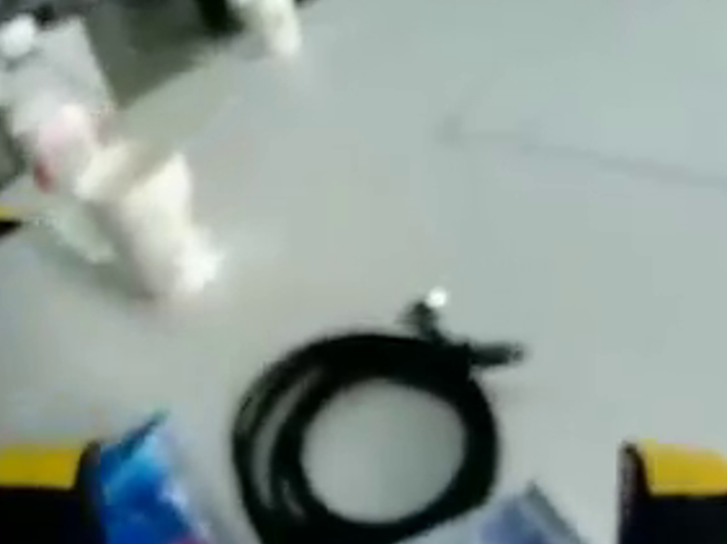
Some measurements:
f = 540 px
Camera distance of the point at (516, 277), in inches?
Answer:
10.4
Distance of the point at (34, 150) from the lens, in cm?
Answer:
29.5
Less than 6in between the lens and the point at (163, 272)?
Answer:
Nope
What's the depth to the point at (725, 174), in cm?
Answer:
28.0
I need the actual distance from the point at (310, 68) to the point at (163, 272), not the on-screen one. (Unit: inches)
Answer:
13.7
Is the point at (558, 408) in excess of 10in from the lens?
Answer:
Nope
